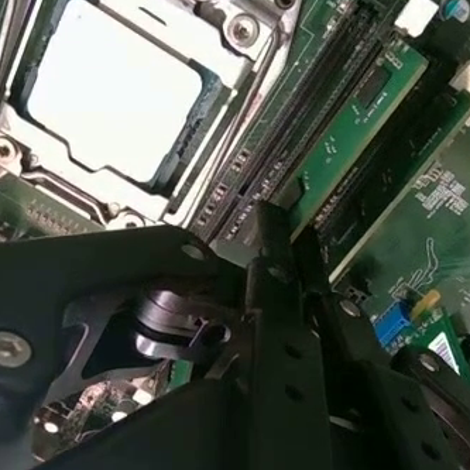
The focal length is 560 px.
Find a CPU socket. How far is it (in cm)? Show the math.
Position in the image: (134, 68)
Edges: (0, 38), (252, 120)
Span in the image = √((252 − 0)² + (120 − 38)²) = 265 px
Actual span ≈ 7.7 cm
Depth = focal length × actual span ÷ span in the image = 560 × 7.7 ÷ 265 = 16.3 cm
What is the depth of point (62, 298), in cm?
8.8
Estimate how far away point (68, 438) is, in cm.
23.6
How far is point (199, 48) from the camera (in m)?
0.153
